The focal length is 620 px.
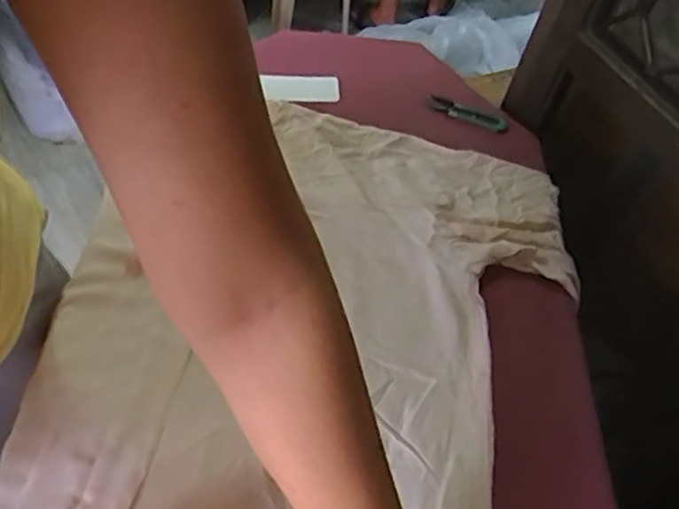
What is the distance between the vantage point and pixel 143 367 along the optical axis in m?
0.494

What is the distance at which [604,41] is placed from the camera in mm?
609

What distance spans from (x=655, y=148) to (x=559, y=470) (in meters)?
0.316

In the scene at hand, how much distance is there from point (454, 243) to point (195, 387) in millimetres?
270

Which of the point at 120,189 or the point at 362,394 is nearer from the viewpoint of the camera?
the point at 120,189

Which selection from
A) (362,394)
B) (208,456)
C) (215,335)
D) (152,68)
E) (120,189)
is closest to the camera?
(152,68)

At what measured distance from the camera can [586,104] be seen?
0.642m

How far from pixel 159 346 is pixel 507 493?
0.297 m

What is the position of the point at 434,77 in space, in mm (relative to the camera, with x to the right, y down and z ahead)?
(116, -216, 752)

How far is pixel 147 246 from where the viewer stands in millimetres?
286

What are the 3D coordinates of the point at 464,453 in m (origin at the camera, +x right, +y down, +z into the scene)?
(0.099, 0.157, 0.485)

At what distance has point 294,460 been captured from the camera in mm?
330

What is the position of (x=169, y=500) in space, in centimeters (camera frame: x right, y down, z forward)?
(-12.2, 17.7, 44.3)

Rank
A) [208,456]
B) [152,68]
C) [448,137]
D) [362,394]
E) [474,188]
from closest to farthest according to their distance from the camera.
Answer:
1. [152,68]
2. [362,394]
3. [208,456]
4. [474,188]
5. [448,137]

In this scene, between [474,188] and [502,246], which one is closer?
[502,246]

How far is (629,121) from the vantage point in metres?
0.593

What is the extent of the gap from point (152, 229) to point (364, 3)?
1.971 meters

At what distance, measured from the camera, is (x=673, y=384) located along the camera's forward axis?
78.1cm

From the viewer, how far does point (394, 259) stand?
58.4cm

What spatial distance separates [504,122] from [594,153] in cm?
10.5

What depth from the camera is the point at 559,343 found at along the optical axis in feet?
1.751

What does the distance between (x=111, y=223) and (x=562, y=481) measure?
17.57 inches
